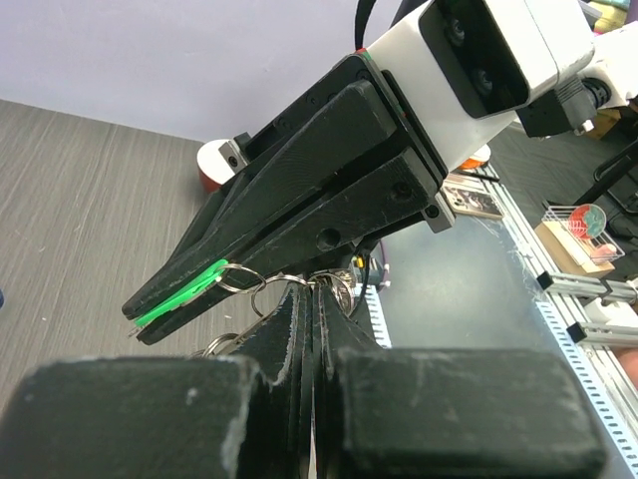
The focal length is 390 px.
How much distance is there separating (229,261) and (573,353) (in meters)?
0.722

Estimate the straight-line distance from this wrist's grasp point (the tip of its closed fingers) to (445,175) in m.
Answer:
0.070

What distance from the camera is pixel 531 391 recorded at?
32 millimetres

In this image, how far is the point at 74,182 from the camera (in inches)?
21.34

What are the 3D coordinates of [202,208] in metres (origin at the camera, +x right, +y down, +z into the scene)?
(-0.056, -0.016, 0.187)

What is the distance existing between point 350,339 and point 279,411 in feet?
0.137

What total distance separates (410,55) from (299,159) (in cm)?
5.4

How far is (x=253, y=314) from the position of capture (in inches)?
19.78

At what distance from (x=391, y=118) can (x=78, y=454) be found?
0.131m

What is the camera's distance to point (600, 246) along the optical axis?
94.36 inches

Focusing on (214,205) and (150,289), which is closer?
(150,289)

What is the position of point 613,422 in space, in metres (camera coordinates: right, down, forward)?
(0.446, 0.275, 0.588)

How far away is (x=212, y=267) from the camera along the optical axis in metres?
0.147

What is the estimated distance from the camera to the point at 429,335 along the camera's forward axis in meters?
0.579

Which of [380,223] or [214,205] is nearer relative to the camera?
[380,223]

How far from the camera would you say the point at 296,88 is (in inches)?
27.83

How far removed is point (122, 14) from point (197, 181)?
0.265m

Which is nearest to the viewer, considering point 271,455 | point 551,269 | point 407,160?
point 271,455

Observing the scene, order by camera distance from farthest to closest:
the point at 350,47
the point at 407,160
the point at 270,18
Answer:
the point at 350,47
the point at 270,18
the point at 407,160

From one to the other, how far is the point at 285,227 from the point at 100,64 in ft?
2.107

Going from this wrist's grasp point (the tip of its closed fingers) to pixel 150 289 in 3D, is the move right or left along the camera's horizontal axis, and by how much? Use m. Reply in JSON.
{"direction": "left", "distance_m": 0.059}

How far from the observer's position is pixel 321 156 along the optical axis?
0.142 meters

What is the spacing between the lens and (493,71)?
11.8 cm

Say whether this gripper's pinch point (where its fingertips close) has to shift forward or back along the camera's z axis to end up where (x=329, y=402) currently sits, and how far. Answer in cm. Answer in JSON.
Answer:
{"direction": "back", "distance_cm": 10.4}

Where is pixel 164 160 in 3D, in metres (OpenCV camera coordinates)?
(-0.252, -0.132, 0.635)

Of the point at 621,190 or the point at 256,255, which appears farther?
the point at 621,190

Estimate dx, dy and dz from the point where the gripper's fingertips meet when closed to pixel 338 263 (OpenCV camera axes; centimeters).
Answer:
(1.2, -0.8, 3.7)
